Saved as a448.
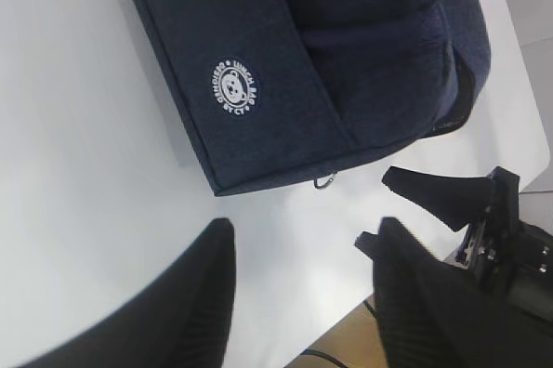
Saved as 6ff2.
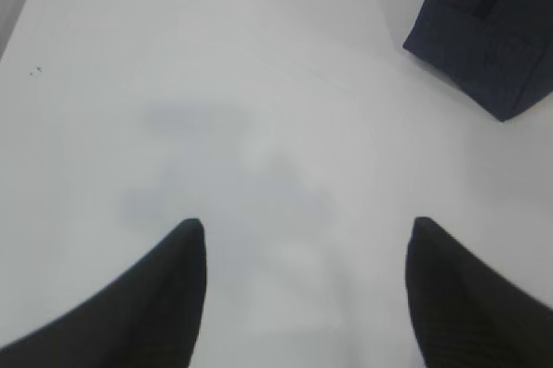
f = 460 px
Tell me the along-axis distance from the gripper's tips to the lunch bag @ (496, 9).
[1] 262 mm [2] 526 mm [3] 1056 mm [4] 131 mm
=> 1
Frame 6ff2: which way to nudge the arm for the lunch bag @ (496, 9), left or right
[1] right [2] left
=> 1
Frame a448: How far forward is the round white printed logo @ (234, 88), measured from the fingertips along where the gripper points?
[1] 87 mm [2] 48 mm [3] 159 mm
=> 3
